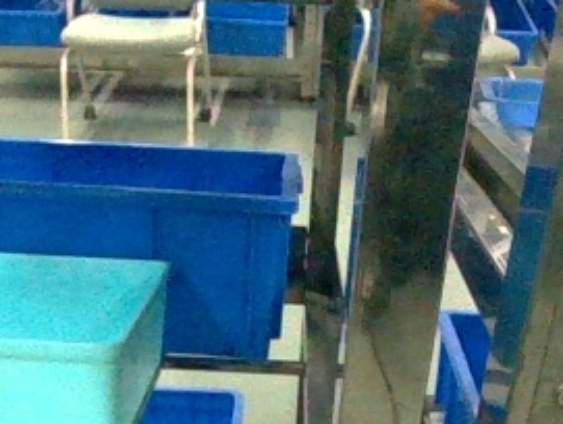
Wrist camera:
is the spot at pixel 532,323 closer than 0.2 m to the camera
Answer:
No
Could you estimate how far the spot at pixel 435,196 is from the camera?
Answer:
0.331 m
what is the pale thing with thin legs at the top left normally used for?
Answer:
sitting on
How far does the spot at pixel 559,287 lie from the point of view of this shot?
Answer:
0.367 m
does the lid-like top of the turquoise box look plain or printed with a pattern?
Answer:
plain, no printed pattern
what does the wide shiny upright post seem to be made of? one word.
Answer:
metal
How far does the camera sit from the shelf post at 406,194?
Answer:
0.331 m
